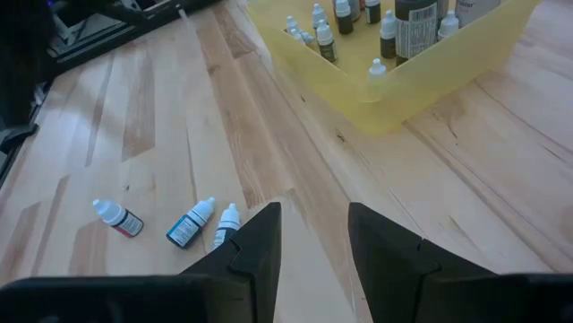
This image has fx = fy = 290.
Q: Forward distance along the tool axis, fingertips to the white cap seen at 385,30?
A. 16.4 cm
B. 23.2 cm
C. 33.0 cm
D. 11.5 cm
A: B. 23.2 cm
Q: Compute the lateral displacement of the small whitish food coloring bottle seen at 229,223 from the center of the fingertips.
A. 5.6 cm left
B. 5.6 cm right
A: A. 5.6 cm left
Q: Which direction and how far sideways to align the fingertips with the white cap seen at 385,30?
A. 8.9 cm left
B. 8.9 cm right
A: B. 8.9 cm right
Q: In gripper-forward terms, how far away is the small whitish food coloring bottle seen at 229,223 from the tips?
A. 10.0 cm
B. 3.4 cm
C. 2.0 cm
D. 5.8 cm
A: A. 10.0 cm
Q: up or down in the cam view to aim at the white cap seen at 385,30
A. up
B. down
A: A. up
Q: How much do I need to move up or down, in my own frame, to center the gripper on the small whitish food coloring bottle seen at 229,223?
A. 6.8 cm up
B. 6.8 cm down
A: B. 6.8 cm down
